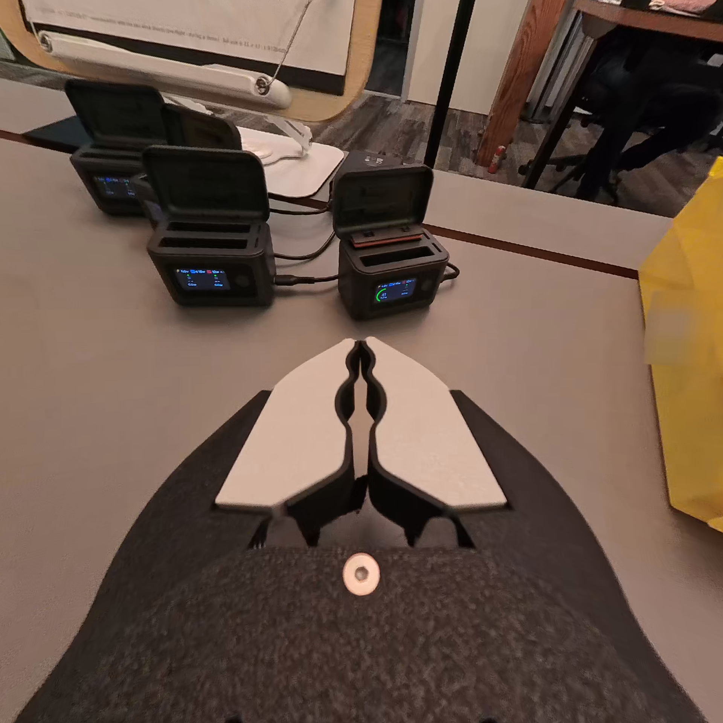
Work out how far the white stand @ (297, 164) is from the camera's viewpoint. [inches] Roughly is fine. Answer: 16 inches
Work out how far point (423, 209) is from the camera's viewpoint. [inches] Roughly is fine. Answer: 10 inches
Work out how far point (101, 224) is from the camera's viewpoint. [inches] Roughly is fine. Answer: 11 inches
